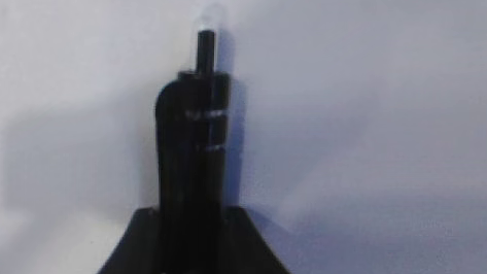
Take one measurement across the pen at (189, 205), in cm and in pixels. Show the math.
Physical span ≈ 1.4 cm
Opposite edges: (160, 204), (221, 208)
Apparent span = √((221 − 160)² + (208 − 204)²) = 61 px
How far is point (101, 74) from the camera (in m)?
0.12
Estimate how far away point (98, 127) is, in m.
0.12
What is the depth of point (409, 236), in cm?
11.8
